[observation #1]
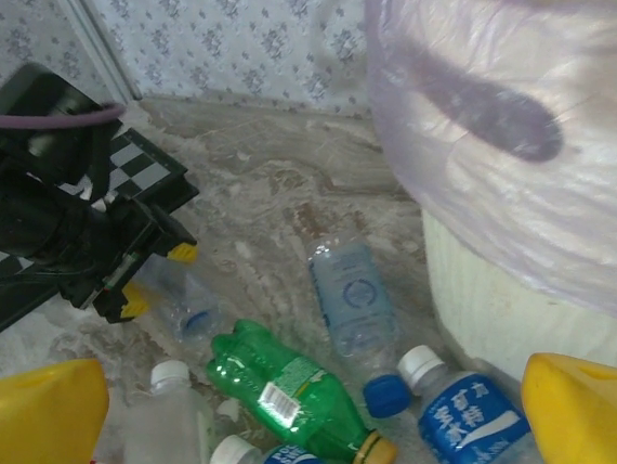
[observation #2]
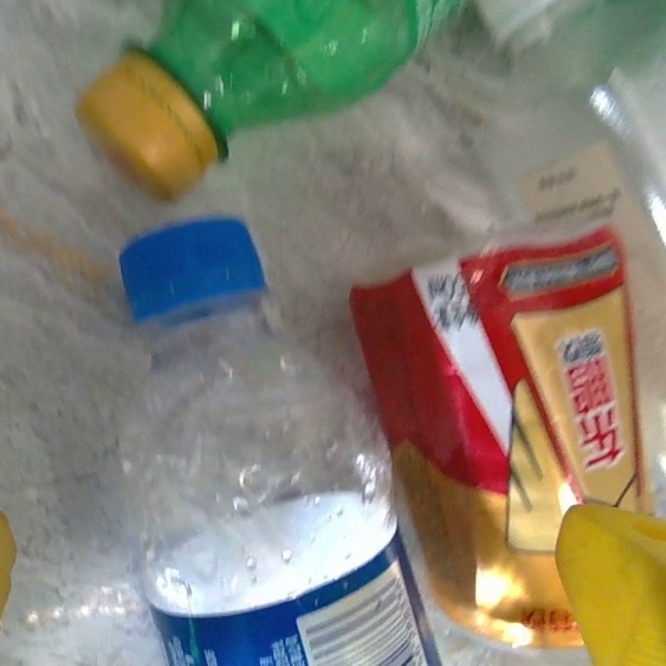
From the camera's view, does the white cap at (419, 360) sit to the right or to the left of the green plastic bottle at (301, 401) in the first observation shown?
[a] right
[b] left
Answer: a
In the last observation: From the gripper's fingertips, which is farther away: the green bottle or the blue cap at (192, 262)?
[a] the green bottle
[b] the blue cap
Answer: a
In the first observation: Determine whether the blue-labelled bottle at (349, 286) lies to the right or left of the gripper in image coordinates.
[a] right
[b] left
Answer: a
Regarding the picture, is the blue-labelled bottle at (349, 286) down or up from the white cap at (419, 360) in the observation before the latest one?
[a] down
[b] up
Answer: b
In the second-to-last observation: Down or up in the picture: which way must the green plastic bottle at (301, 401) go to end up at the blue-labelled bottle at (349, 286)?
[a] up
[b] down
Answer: a
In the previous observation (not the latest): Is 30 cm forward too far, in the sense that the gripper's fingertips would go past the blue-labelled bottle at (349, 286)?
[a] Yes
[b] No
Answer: a
